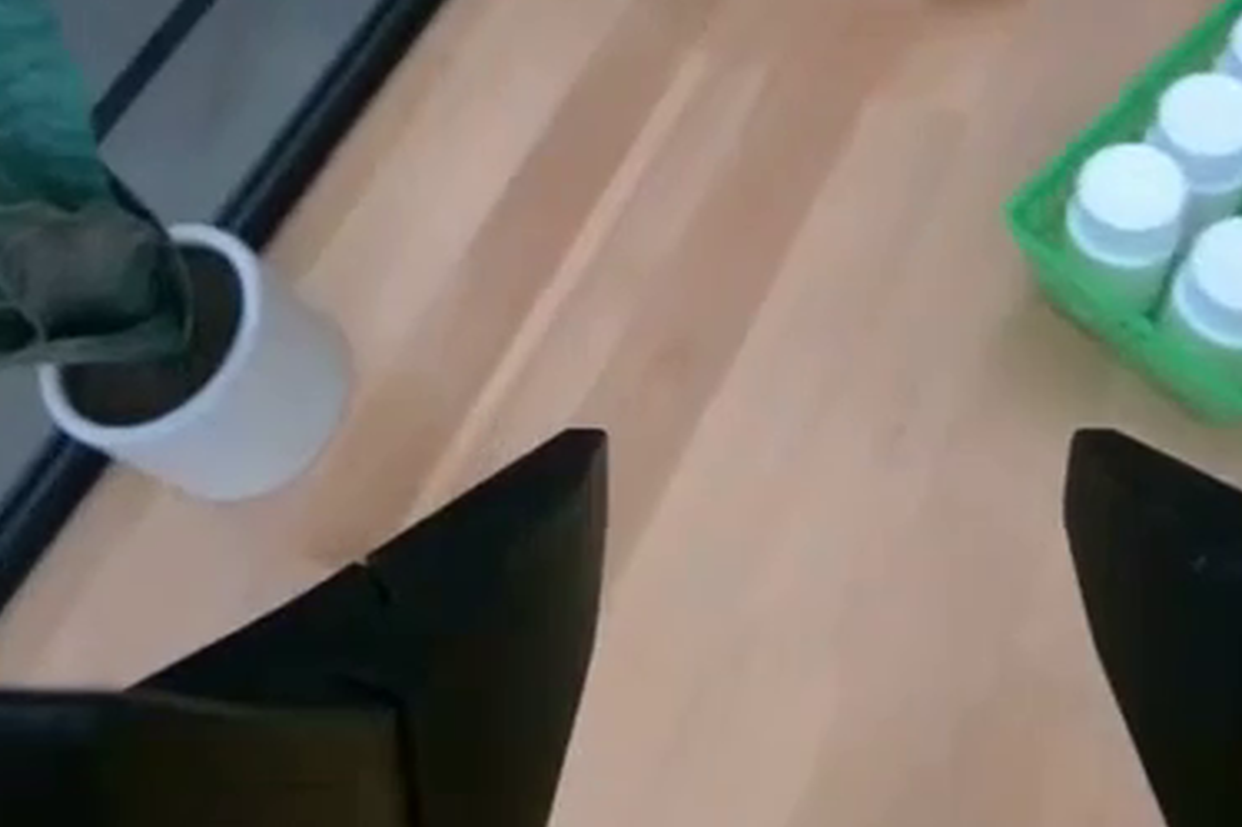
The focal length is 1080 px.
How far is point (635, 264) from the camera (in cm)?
47.9
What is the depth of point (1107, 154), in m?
0.378
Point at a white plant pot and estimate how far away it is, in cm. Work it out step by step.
Position in the image: (234, 443)
Edge pixels: (132, 463), (290, 293)
Apparent size = √((290 − 132)² + (463 − 293)²) = 232 px
True size ≈ 8.7 cm
Depth = focal length × true size ÷ apparent size = 1080 × 8.7 ÷ 232 = 40.5 cm
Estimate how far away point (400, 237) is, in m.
0.509
